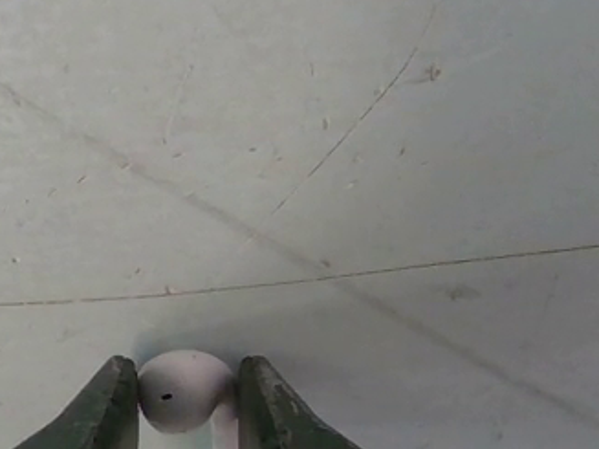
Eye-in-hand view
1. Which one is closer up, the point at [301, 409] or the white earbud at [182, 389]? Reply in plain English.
Of the two, the point at [301, 409] and the white earbud at [182, 389], the one nearest the camera is the point at [301, 409].
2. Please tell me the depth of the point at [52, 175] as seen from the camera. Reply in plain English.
The point at [52, 175] appears at a camera distance of 13.4 cm.
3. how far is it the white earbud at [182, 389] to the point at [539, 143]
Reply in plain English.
The distance separating the white earbud at [182, 389] and the point at [539, 143] is roughly 7.4 cm.
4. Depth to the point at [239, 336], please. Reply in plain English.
The point at [239, 336] has a depth from the camera of 14.7 cm.
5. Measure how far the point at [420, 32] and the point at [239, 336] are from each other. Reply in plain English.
The estimated distance from the point at [239, 336] to the point at [420, 32] is 6.2 cm.
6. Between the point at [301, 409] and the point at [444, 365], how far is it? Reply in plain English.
In the real scene, the point at [444, 365] and the point at [301, 409] are separated by 4.7 cm, point to point.
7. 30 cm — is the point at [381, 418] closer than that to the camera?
Yep
